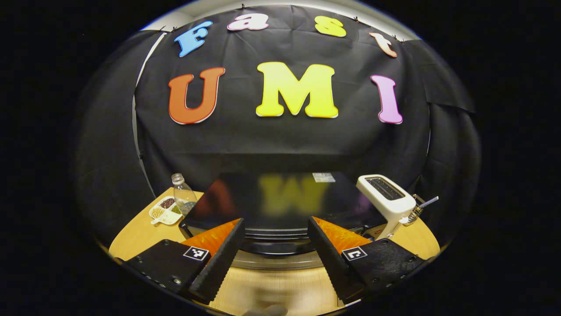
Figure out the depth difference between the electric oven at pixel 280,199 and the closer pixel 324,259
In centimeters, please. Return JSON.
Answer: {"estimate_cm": 14.0}
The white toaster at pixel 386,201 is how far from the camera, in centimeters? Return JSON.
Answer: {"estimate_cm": 23.4}
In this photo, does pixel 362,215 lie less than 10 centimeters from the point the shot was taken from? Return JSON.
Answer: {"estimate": false}
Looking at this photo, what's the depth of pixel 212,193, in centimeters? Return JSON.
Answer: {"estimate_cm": 23.4}
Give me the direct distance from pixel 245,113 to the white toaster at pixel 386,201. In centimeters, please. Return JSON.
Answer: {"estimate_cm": 55.8}
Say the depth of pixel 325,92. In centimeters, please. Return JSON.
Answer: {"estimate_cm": 49.5}
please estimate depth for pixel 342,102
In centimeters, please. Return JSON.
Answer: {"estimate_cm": 50.5}
